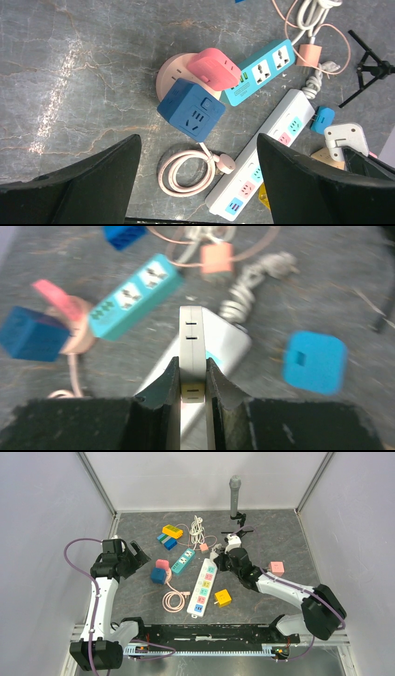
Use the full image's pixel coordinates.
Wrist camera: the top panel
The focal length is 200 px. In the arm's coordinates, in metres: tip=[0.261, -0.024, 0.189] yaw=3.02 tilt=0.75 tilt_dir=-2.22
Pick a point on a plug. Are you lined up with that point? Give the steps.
Plug: pixel (345, 136)
Where the gripper would land if lowered straight down: (148, 98)
Offset right in the picture ≈ 0.306 m
Offset up in the picture ≈ -0.072 m
Picture right, in the arm's axes = (cos(yaw), sin(yaw)) = (cos(3.02), sin(3.02)) = (-0.993, 0.121)
Picture up, in the arm's axes = (-sin(yaw), cos(yaw)) = (-0.121, -0.993)
Move = offset right × picture right + offset up × picture up = 0.306 × (-0.993, 0.121) + (-0.072) × (-0.121, -0.993) = (-0.295, 0.109) m
New position = tip + move = (0.261, -0.024) + (-0.295, 0.109) = (-0.034, 0.085) m
Length of the move = √((-0.295)² + 0.109²) = 0.314 m
Lined up (within 0.02 m)? 0.314 ≥ 0.02, so no
